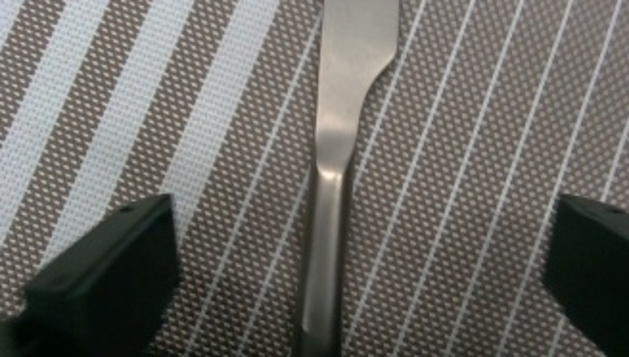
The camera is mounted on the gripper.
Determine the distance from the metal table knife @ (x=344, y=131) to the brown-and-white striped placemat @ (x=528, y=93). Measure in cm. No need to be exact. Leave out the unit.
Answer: 5
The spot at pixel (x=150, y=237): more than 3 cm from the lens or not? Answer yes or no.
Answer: yes
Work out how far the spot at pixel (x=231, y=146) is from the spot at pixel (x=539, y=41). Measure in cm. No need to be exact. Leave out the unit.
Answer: 9
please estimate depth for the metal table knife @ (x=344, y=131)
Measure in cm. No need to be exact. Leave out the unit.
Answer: 11
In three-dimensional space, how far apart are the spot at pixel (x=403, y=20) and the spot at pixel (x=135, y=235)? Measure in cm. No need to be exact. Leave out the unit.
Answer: 9
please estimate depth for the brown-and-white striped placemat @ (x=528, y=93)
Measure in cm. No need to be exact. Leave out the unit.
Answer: 11
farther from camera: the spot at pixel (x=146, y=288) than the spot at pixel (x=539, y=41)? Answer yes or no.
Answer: no
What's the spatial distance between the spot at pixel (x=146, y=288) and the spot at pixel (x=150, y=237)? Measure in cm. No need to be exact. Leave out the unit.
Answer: 1
